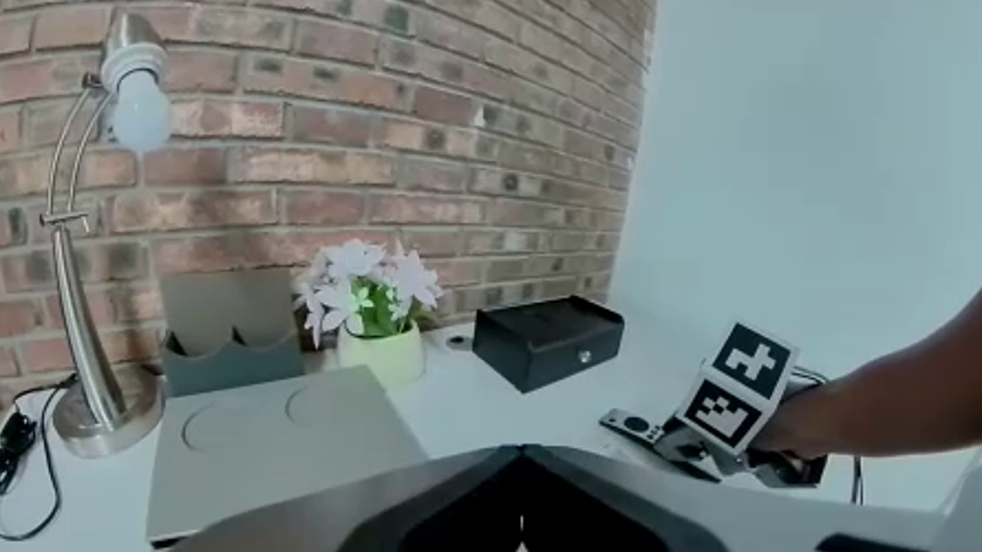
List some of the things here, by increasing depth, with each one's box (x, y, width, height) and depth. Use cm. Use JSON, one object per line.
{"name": "grey flat box", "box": [146, 369, 280, 181], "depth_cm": 27.2}
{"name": "grey desk organizer", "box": [161, 269, 144, 128], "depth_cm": 32.9}
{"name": "potted white flower", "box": [298, 241, 143, 145], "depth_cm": 37.6}
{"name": "black box", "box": [472, 296, 153, 97], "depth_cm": 46.6}

